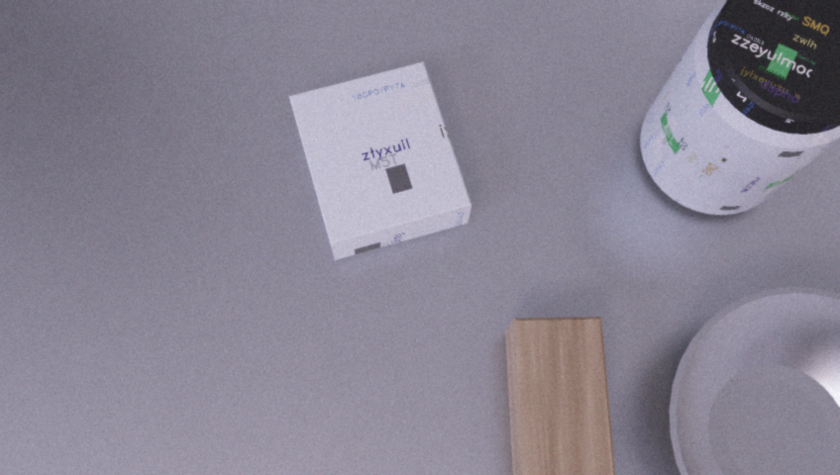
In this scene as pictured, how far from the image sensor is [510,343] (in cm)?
39.3

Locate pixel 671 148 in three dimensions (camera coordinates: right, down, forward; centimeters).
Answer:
(12.0, -4.2, 40.0)

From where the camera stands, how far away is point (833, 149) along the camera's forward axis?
1.464 ft

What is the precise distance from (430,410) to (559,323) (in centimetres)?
7.7

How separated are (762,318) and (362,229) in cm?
19.3

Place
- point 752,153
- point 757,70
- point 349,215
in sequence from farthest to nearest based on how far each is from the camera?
point 349,215
point 752,153
point 757,70

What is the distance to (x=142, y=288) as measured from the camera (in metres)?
0.42

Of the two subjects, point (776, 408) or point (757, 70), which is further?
point (776, 408)

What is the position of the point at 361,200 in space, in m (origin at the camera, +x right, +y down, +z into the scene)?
(-0.028, -0.018, 0.401)

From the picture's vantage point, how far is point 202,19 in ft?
1.52

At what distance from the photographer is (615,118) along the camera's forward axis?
0.45 metres

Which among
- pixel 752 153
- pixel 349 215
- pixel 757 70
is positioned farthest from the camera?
pixel 349 215

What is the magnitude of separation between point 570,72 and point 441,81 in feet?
0.23

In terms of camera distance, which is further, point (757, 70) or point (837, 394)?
point (837, 394)

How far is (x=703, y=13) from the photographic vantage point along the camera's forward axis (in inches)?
18.49

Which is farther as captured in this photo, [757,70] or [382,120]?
[382,120]

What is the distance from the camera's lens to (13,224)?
425mm

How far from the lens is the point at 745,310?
0.38 meters

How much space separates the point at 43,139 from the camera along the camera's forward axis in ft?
1.44

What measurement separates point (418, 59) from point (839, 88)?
212 mm

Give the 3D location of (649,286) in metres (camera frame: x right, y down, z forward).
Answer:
(0.116, 0.025, 0.422)

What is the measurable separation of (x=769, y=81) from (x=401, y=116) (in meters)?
0.17

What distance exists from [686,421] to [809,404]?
0.07m
